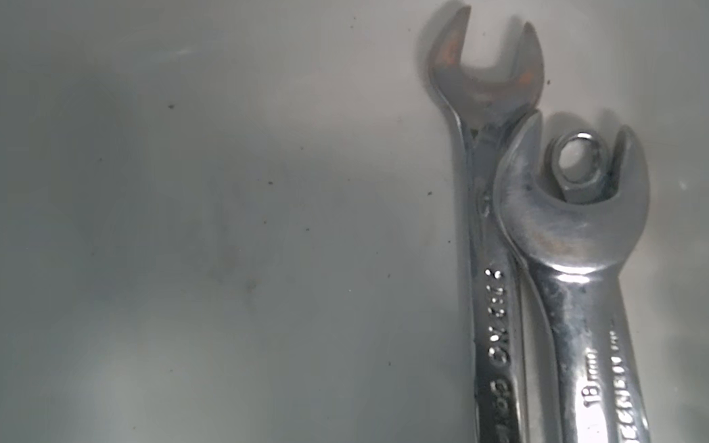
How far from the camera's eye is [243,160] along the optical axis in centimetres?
11.6

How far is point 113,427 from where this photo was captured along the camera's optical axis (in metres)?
0.126

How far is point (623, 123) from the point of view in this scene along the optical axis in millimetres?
97

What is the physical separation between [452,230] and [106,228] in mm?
82

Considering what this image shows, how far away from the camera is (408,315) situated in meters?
0.110

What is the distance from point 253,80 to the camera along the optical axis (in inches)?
4.50

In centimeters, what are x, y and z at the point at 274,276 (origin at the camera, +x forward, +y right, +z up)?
(11.6, -1.8, -1.2)

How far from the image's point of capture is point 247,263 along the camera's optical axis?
11.7 centimetres

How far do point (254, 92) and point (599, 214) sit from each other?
3.40 inches

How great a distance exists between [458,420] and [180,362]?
0.068 meters

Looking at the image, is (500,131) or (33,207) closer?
(500,131)

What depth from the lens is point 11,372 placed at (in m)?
0.130

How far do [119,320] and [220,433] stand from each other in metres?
0.035

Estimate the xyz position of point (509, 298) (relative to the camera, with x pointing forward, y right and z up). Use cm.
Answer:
(10.5, 3.8, -1.8)

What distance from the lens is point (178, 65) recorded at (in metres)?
0.118

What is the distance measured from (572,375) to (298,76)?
9.3 cm

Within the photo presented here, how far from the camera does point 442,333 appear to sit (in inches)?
4.29

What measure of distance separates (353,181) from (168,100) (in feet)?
0.153

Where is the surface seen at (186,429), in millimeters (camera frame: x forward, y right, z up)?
(122, -39, -47)

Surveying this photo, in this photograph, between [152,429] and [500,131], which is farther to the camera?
[152,429]
